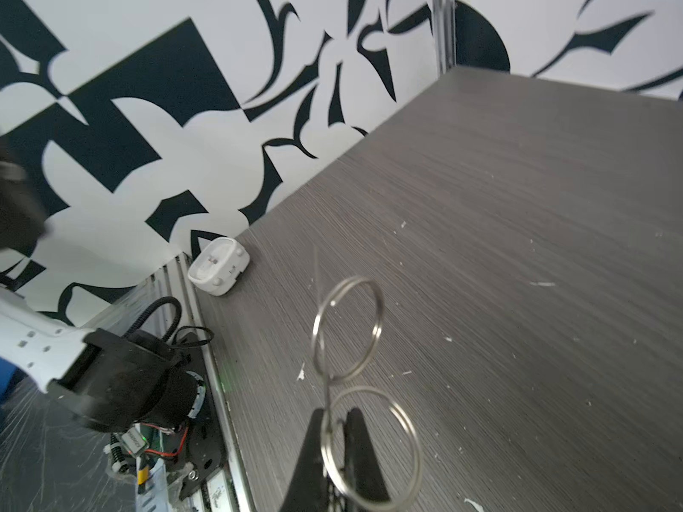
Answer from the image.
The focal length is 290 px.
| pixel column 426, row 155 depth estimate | 513mm |
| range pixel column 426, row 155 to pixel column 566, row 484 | 441mm |
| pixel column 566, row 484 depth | 227mm |
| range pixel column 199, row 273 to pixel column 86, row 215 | 217mm |
